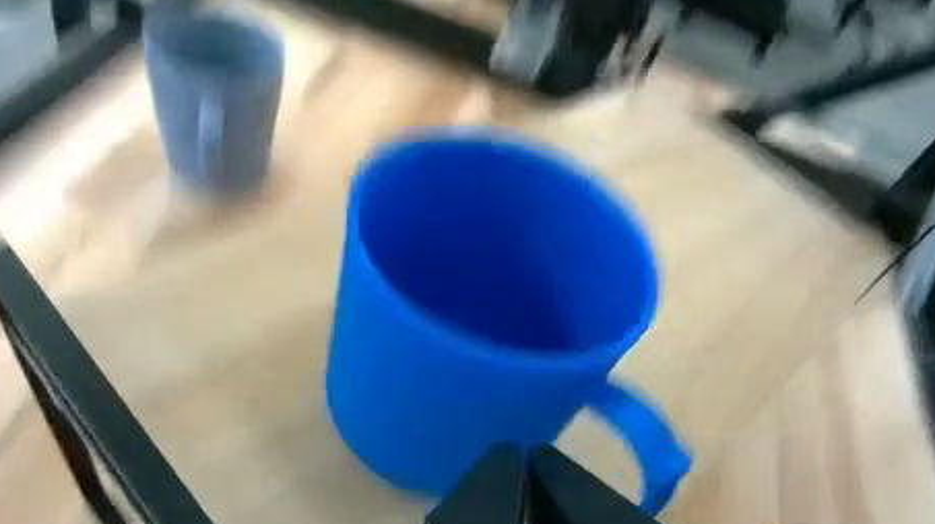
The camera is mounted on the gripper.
Along the tool axis, the blue mug at x=490, y=306 sits beyond the tool tip by 0.144 m.
